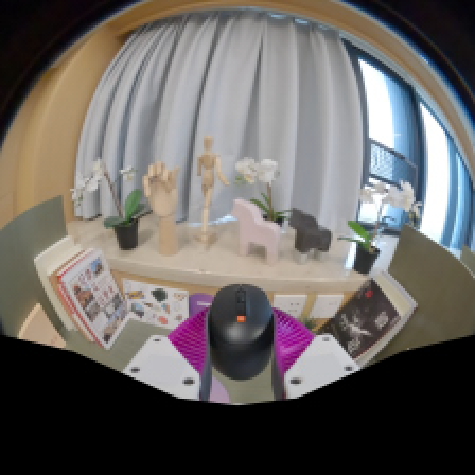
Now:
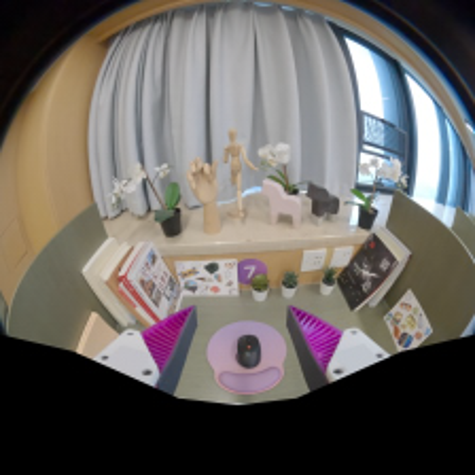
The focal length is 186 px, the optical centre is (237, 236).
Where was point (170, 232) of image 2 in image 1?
[124, 244]
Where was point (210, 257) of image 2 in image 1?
[159, 282]
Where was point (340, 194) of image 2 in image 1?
[335, 229]
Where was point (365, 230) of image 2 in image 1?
[362, 274]
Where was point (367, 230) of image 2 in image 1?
[365, 274]
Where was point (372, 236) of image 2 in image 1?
[369, 282]
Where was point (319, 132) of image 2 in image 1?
[318, 155]
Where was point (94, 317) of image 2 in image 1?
[37, 308]
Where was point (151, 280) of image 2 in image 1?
[89, 291]
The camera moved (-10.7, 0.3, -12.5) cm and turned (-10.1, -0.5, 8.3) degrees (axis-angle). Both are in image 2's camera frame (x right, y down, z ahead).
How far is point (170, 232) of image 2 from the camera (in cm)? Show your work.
Same point in image 1: (124, 244)
Lens distortion: too large to triangulate
Estimated depth ≈ 60.7 cm
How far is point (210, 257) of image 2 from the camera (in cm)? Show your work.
Same point in image 1: (159, 282)
Lens distortion: too large to triangulate
Estimated depth ≈ 60.1 cm
